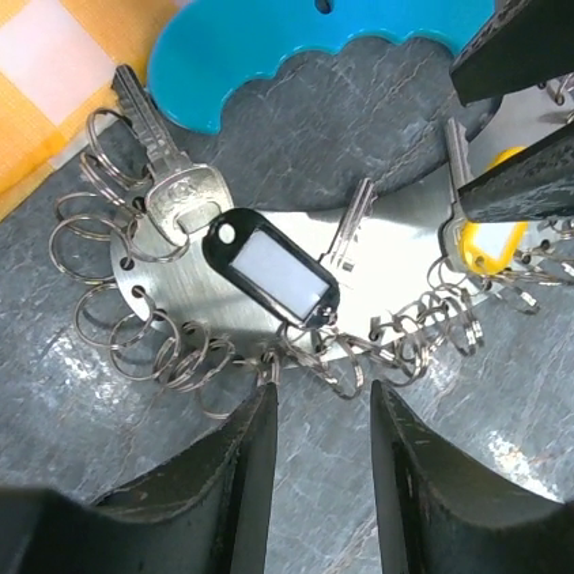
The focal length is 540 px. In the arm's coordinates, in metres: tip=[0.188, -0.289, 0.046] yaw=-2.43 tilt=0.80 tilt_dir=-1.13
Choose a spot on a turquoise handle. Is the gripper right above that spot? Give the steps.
Turquoise handle: at (219, 44)
Where the gripper would land: (296, 371)
Error right in the image ≈ -0.024 m
Error up in the image ≈ 0.100 m
Image right, in the arm's axes = (cos(yaw), sin(yaw)) = (cos(-2.43), sin(-2.43)) = (-0.757, -0.653)
Image up, in the arm's axes = (-sin(yaw), cos(yaw)) = (0.653, -0.757)
Move = error right × image right + error up × image up = -0.024 × (-0.757, -0.653) + 0.100 × (0.653, -0.757) = (0.083, -0.060) m
Goal = tip + move = (0.188, -0.289) + (0.083, -0.060) = (0.271, -0.349) m
Distance to move = √(0.083² + (-0.060)²) = 0.102 m
Lined up (within 0.02 m)? 0.102 ≥ 0.02, so no
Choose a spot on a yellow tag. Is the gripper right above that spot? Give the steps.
Yellow tag: at (488, 244)
Where the gripper would land: (296, 371)
Error right in the image ≈ 0.068 m
Error up in the image ≈ 0.043 m
Image right, in the arm's axes = (cos(yaw), sin(yaw)) = (cos(-2.43), sin(-2.43)) = (-0.757, -0.653)
Image up, in the arm's axes = (-sin(yaw), cos(yaw)) = (0.653, -0.757)
Move = error right × image right + error up × image up = 0.068 × (-0.757, -0.653) + 0.043 × (0.653, -0.757) = (-0.023, -0.077) m
Goal = tip + move = (0.188, -0.289) + (-0.023, -0.077) = (0.165, -0.366) m
Distance to move = √((-0.023)² + (-0.077)²) = 0.080 m
Lined up (within 0.02 m)? 0.080 ≥ 0.02, so no
